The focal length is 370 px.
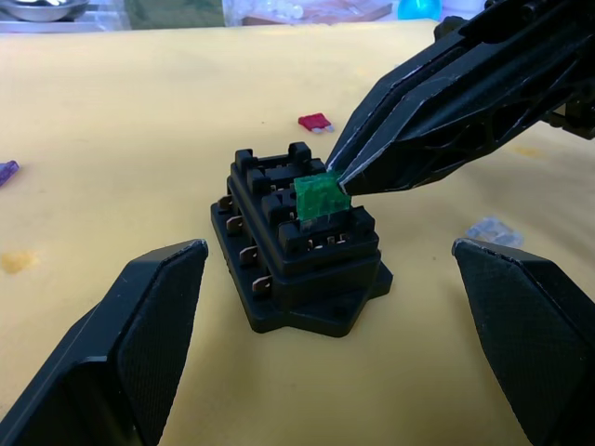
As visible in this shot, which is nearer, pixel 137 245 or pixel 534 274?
pixel 534 274

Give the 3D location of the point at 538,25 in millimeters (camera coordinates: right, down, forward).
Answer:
(59, -48, 88)

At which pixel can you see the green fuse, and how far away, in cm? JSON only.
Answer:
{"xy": [320, 198], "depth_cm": 10.8}

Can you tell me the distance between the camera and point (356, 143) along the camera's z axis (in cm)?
10.7

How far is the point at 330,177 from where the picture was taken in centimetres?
10.9

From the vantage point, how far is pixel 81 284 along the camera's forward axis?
0.130m

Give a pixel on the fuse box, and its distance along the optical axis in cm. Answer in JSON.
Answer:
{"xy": [297, 240], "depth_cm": 10.8}

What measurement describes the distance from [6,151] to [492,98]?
9.13 inches

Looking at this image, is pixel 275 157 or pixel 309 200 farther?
pixel 275 157

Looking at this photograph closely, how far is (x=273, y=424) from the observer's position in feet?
0.315

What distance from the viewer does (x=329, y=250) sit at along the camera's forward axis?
0.112 m

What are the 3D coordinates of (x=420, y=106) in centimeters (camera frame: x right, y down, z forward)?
(3.0, -2.8, 8.8)

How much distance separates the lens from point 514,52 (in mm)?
87

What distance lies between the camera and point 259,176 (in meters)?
0.130

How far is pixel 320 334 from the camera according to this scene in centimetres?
12.0

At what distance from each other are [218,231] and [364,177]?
70 millimetres

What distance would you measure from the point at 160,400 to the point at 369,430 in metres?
0.055

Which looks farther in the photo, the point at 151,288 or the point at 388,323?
the point at 388,323

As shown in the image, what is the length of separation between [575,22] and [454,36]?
0.093 feet
